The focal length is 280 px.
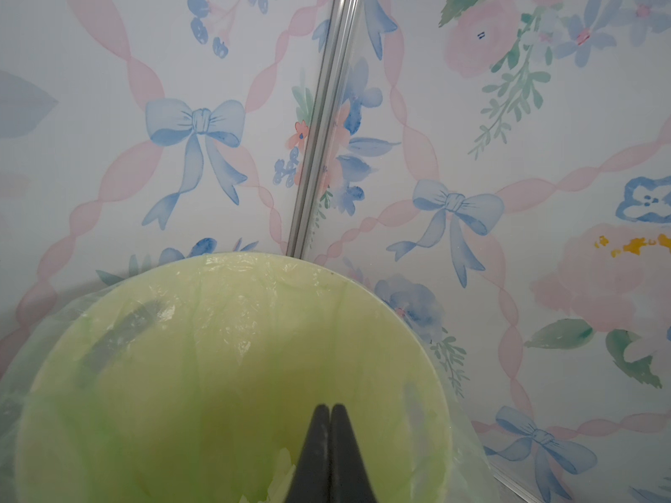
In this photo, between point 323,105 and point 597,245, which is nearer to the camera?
point 597,245

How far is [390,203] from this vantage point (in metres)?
0.543

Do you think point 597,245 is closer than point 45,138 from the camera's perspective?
No

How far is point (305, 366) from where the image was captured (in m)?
0.354

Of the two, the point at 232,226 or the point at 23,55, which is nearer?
the point at 23,55

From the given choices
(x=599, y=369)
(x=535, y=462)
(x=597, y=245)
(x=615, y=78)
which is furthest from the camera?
(x=535, y=462)

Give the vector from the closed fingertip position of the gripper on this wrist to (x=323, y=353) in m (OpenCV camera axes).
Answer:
(-0.014, 0.067, 0.251)

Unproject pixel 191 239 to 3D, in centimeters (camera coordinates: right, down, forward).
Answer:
(-23.0, -1.7, 44.6)

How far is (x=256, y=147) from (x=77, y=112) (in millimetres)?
237

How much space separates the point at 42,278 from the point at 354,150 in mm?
487

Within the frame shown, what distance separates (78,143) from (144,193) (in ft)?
0.272

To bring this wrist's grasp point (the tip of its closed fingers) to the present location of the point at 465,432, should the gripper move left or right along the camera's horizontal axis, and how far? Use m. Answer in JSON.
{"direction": "right", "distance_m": 0.087}

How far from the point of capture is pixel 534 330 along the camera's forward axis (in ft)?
1.506

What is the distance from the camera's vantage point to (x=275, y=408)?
0.356 m

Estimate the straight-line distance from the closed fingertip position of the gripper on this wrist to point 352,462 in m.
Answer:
0.028

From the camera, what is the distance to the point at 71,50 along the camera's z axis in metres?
0.256

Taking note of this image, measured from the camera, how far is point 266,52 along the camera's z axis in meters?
0.420

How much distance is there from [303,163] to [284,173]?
0.054 m

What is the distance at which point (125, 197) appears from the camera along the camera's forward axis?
34.1 centimetres

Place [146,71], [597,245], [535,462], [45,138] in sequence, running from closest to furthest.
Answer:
1. [45,138]
2. [146,71]
3. [597,245]
4. [535,462]

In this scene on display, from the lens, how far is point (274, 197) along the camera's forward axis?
0.566 m

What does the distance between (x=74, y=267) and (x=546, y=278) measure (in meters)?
0.637

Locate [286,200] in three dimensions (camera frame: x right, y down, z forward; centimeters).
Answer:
(-10.6, -10.0, 60.1)

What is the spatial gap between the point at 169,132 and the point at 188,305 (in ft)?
0.726

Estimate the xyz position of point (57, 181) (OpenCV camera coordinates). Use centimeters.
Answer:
(-28.4, -6.7, 28.3)

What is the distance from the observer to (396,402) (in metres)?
0.259

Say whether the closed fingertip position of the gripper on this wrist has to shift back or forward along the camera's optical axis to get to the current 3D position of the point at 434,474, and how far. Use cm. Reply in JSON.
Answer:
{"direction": "forward", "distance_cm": 8.1}
